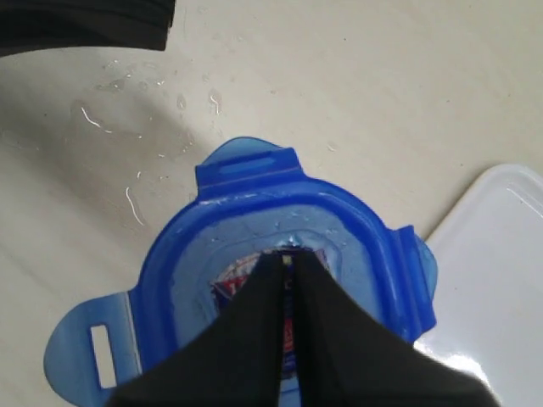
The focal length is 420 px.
| the spot at x=473, y=109 depth value | 13.6 inches |
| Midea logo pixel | Midea logo not visible |
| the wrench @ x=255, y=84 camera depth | can't see any wrench |
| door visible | no |
| line length the spot at x=481, y=357 to the spot at x=55, y=156 | 14.0 inches |
| closer to camera (the spot at x=133, y=161 vs the lid @ x=247, y=213) | the lid @ x=247, y=213 |
